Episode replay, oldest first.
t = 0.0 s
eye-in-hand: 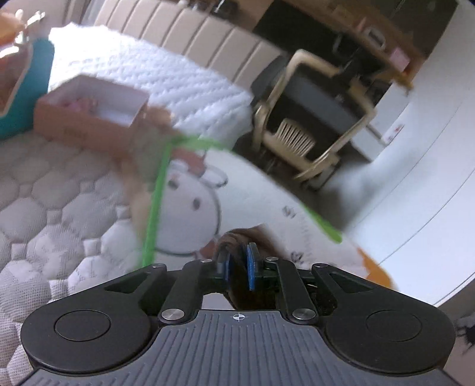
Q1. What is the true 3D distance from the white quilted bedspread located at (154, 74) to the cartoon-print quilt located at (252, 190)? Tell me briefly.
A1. About 67.2 centimeters.

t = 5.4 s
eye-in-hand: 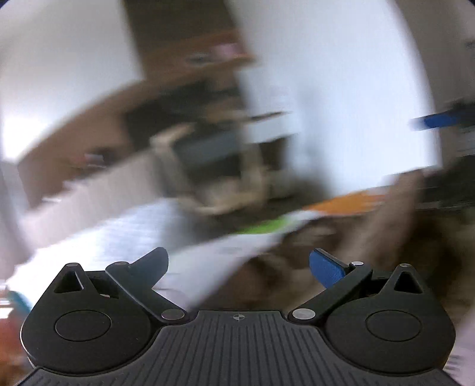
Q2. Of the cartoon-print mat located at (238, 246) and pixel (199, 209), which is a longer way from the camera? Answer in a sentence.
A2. The farther one is pixel (199, 209).

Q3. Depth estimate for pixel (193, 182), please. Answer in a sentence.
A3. It's 119.8 centimeters away.

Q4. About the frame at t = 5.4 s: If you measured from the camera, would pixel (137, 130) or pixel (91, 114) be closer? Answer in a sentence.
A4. Pixel (91, 114) is nearer.

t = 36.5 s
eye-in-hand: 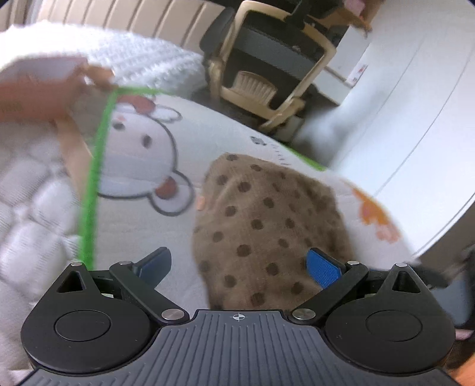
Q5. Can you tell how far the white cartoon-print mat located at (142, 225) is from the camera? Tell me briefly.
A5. Roughly 20.5 centimeters.

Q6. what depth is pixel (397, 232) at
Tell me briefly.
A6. Approximately 44.8 centimeters.

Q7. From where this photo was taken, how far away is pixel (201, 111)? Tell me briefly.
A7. Roughly 38.8 centimeters.

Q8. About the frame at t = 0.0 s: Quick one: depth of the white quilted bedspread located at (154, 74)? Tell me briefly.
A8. 74.5 centimeters, roughly.

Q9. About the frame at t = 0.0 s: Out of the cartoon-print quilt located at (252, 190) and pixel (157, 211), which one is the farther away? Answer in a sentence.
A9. The cartoon-print quilt located at (252, 190) is deeper.

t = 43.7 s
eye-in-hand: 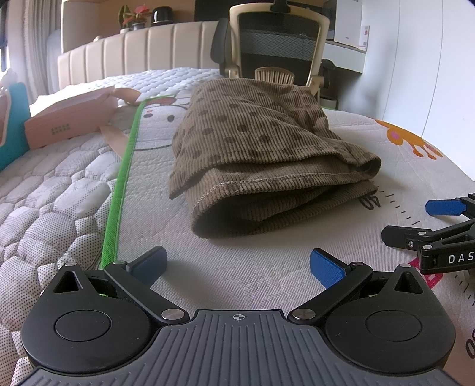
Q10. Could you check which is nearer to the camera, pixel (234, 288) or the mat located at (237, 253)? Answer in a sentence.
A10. Pixel (234, 288) is closest.

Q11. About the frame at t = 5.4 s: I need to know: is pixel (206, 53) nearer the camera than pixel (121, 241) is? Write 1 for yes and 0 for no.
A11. 0

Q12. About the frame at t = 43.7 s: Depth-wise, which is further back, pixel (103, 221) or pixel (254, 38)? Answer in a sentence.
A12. The more distant is pixel (254, 38).

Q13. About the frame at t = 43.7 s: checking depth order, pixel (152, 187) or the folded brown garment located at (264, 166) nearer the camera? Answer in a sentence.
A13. It's the folded brown garment located at (264, 166).

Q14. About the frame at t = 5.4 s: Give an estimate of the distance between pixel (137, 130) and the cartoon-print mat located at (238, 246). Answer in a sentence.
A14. I'd say 165.3 centimeters.

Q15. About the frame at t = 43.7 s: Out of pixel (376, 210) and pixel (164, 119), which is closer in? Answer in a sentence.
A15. Pixel (376, 210) is nearer the lens.

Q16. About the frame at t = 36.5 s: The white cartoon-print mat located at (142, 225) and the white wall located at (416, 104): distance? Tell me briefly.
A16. Approximately 122.2 centimeters.

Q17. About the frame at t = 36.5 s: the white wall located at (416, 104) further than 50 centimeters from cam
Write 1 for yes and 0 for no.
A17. 1

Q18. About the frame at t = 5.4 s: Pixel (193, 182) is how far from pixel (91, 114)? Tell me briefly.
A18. 117.2 centimeters

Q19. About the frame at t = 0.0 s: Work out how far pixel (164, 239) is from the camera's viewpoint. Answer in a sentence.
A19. The camera is 28.9 centimeters from pixel (164, 239).

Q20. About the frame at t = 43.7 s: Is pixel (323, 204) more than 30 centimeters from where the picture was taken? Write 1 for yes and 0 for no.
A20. 0

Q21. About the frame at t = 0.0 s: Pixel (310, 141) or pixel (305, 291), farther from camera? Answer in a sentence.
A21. It's pixel (310, 141).

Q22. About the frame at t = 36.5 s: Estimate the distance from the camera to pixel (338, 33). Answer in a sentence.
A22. The depth is 121.8 centimeters.

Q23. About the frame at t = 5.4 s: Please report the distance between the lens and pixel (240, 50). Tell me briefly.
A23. Maybe 157.9 centimeters.

